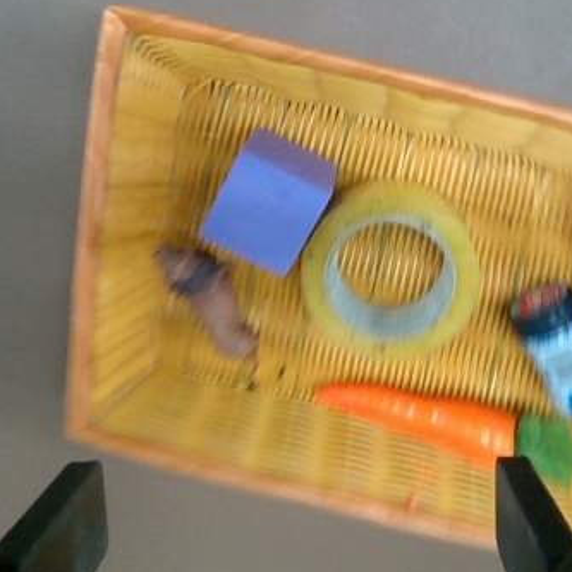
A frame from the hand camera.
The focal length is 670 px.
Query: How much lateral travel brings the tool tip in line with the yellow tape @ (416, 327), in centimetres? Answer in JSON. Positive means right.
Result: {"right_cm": 5.9}
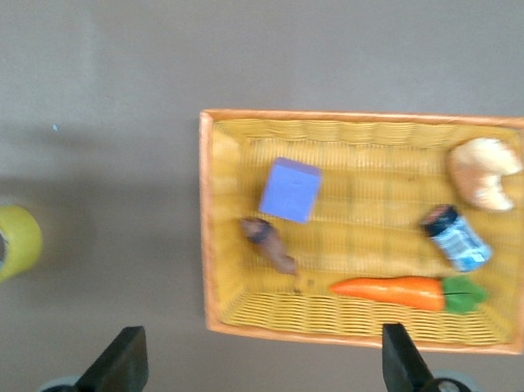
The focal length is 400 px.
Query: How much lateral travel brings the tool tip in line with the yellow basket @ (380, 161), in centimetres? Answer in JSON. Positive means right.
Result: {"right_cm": 13.0}
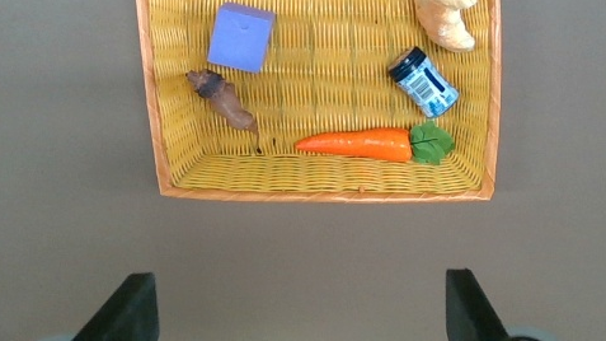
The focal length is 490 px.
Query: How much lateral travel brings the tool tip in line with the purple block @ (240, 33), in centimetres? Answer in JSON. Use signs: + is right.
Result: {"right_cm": -8.9}
